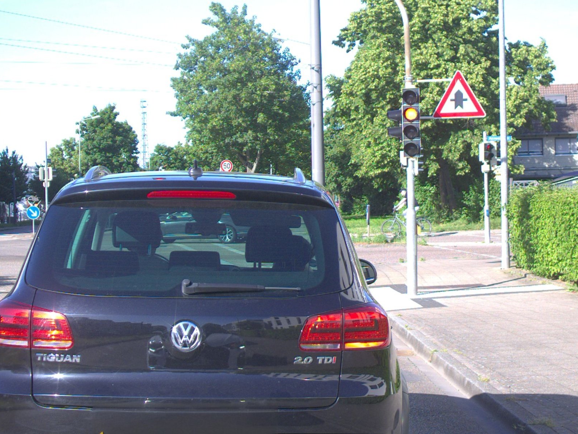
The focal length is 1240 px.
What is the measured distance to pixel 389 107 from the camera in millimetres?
49236

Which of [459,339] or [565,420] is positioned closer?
[565,420]

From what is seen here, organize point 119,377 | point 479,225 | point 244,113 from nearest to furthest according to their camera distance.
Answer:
1. point 119,377
2. point 479,225
3. point 244,113

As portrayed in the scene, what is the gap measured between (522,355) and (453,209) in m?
40.6

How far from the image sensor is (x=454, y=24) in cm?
5090

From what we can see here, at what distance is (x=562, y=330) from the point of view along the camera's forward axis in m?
13.5

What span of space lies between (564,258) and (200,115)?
51.8 meters

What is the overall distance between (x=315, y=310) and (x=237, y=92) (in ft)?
202

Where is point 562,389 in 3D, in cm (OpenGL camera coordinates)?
(209, -131, -951)

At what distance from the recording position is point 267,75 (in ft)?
221

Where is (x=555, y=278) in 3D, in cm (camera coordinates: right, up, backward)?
(459, -105, -2142)

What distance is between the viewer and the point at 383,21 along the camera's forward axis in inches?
1986

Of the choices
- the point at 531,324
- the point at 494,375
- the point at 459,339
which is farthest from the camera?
the point at 531,324

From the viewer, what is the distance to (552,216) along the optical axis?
20753 millimetres

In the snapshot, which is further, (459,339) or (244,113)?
(244,113)

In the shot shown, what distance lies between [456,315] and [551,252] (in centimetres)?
603

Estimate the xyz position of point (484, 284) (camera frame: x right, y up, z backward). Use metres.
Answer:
(3.41, -1.16, -21.58)

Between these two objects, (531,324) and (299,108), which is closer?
(531,324)

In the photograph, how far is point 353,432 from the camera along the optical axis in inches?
190

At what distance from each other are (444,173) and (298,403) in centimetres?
4554

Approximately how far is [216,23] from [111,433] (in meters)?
66.3

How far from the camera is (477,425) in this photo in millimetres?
8879

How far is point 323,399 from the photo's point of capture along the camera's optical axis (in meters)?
4.71
